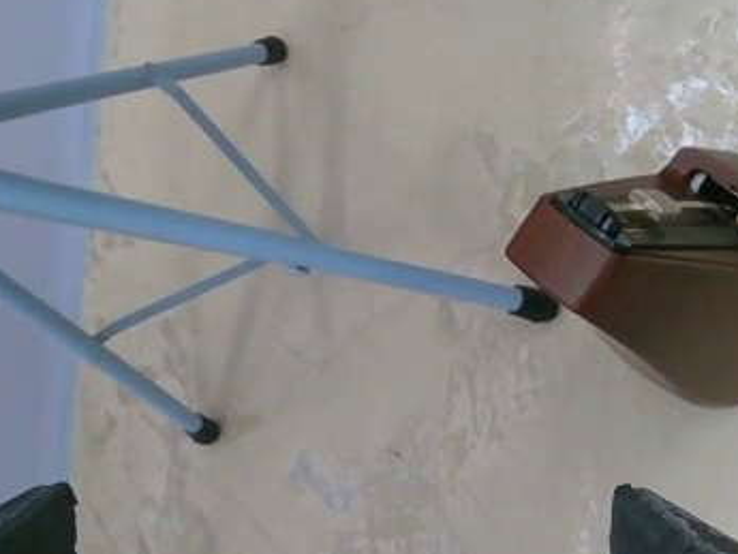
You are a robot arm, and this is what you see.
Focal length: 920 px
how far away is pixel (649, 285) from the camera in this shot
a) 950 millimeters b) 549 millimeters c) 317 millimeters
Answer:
c
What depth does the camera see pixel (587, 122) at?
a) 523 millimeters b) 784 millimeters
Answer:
a
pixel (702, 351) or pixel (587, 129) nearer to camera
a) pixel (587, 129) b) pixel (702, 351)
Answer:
b
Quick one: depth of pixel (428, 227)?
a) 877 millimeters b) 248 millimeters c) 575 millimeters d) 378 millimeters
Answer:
c
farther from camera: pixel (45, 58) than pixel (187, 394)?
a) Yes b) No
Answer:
a
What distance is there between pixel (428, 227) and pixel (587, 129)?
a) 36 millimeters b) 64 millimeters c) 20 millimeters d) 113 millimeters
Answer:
d
